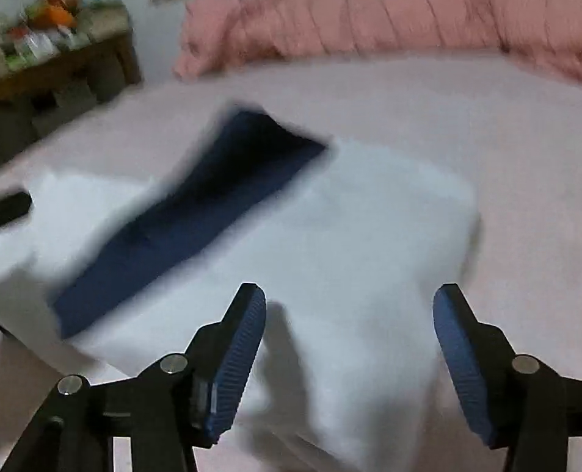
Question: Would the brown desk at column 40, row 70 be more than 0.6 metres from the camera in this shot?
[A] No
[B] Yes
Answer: [B]

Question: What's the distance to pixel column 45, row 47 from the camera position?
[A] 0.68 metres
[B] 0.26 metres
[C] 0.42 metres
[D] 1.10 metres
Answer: [D]

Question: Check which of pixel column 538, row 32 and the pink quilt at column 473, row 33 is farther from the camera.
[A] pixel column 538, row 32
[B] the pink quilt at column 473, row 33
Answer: [B]

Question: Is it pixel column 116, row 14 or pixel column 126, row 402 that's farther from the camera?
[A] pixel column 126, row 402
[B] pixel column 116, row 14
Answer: [B]

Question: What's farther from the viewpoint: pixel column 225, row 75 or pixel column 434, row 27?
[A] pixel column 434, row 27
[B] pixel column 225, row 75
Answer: [B]

